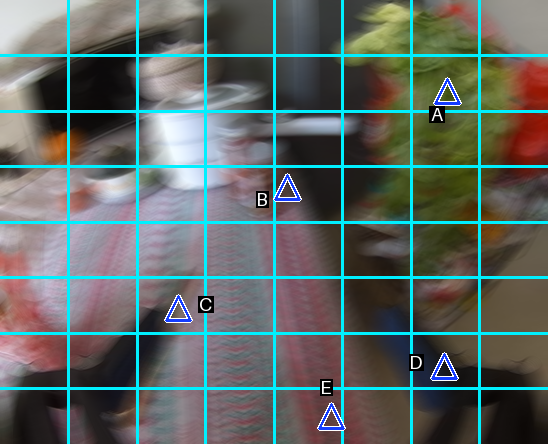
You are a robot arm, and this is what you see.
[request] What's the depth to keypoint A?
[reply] 14.1 cm
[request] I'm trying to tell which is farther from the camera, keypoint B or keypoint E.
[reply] keypoint B
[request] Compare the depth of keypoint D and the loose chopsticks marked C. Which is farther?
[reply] the loose chopsticks marked C
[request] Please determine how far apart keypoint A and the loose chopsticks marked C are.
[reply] 38.3 cm
